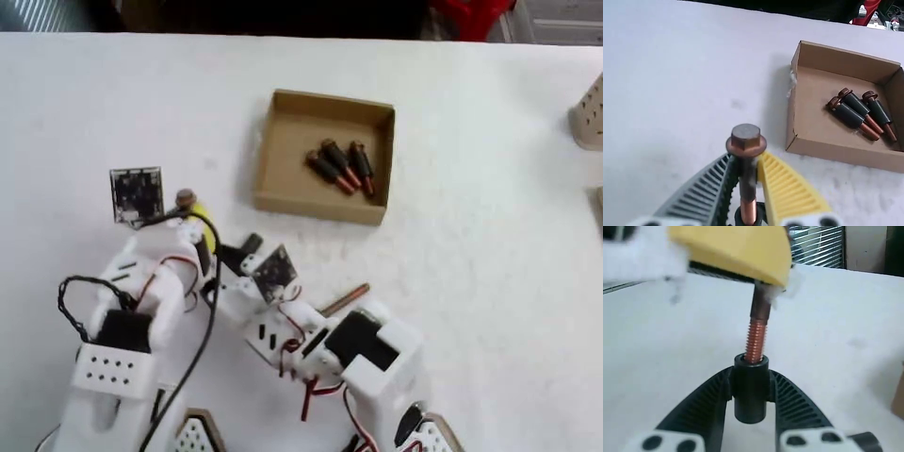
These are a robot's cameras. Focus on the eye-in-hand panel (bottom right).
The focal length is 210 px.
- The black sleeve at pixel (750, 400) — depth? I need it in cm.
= 11.4
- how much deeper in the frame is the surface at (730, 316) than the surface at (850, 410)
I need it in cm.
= 15.7
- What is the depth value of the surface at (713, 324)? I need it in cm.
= 30.5
